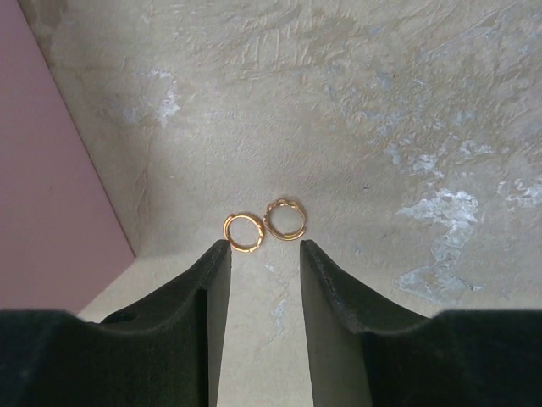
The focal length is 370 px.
sensor-to-point (389, 259) distance:
17.7 cm
point (454, 368) depth (from camera):
3.2 cm
depth order point (115, 268) vs point (438, 156) - farther:
Point (115, 268)
depth at point (41, 66):
17.4 cm
line length point (115, 268) to point (389, 259):
13.6 cm
point (297, 108) camera range:
16.1 cm
point (295, 181) observed depth:
17.3 cm
